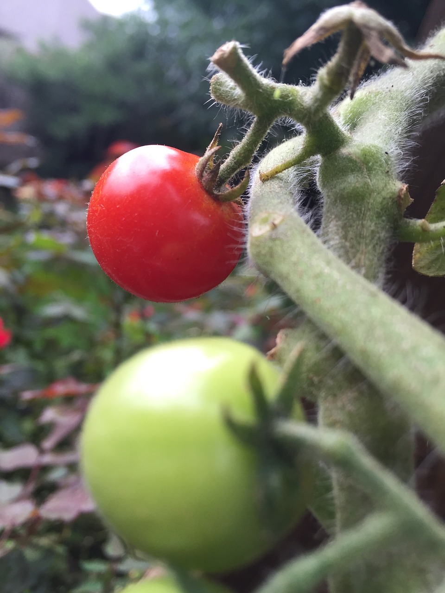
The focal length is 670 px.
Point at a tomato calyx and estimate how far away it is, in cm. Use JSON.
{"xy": [267, 438], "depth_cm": 6.9}
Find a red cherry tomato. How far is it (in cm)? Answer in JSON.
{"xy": [162, 226], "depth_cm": 10.6}
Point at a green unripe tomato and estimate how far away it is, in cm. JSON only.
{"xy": [186, 457], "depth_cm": 6.8}
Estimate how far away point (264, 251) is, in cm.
8.3
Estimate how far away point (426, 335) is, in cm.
6.9
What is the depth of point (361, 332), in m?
0.071
